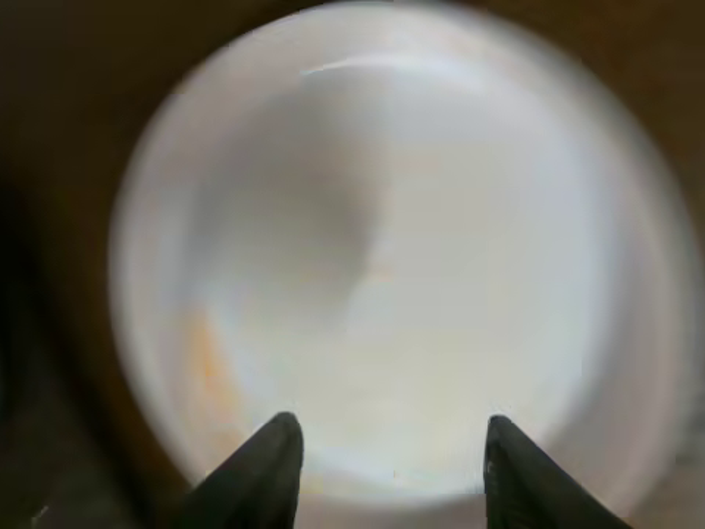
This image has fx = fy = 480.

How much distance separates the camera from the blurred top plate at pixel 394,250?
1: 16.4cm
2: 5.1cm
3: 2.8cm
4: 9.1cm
1
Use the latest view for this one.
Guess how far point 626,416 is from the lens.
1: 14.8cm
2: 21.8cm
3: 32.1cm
1
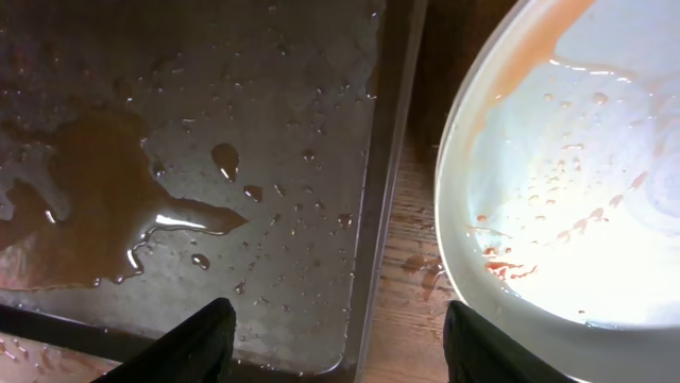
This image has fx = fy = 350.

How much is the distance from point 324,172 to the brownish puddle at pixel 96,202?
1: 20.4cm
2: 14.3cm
2
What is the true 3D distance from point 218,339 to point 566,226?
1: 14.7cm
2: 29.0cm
1
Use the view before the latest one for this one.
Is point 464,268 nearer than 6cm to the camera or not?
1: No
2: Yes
1
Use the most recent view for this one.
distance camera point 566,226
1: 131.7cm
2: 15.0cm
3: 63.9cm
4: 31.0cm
2
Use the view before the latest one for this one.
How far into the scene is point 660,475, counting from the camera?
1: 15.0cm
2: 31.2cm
1
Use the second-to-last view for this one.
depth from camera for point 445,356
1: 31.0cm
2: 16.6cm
2
